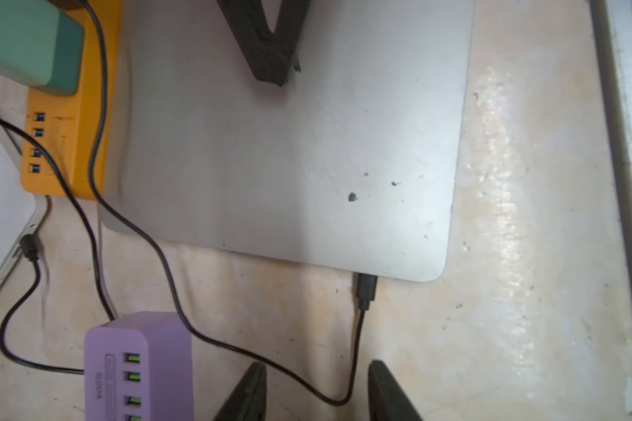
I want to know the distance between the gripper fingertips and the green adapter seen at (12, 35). 20.7 cm
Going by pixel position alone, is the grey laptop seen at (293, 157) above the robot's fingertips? Yes
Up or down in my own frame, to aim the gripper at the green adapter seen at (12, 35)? Up
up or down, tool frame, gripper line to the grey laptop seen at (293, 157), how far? Up: 5.6 cm
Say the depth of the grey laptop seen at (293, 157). 13.7 cm
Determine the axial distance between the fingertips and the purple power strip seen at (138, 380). 3.0 cm
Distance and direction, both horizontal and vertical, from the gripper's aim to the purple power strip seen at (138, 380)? Left: 9.6 cm, down: 4.7 cm
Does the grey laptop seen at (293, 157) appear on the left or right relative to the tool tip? Left
